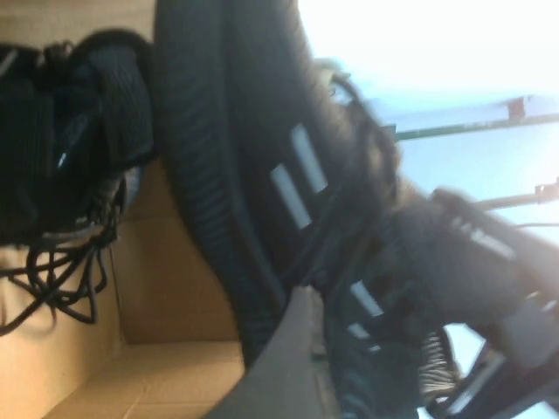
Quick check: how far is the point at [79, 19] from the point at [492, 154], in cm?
223 cm

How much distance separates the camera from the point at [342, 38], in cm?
112 cm

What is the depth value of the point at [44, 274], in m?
0.29 m

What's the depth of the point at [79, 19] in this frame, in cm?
28 cm

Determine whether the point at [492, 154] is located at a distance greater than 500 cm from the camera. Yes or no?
no

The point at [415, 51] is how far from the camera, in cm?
128 cm

